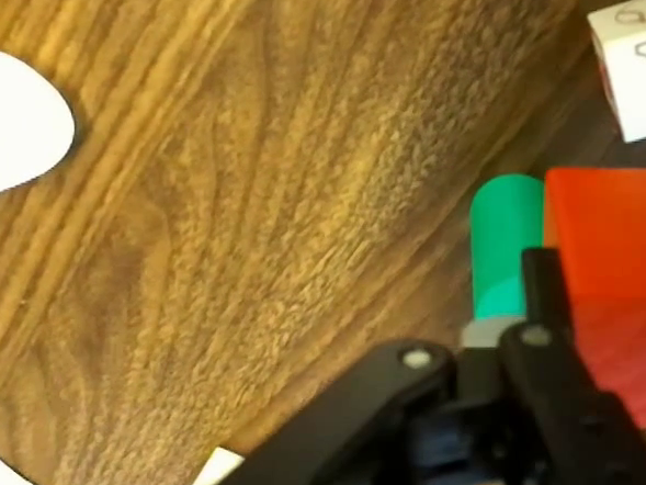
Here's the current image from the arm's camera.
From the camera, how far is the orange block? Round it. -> 15 cm
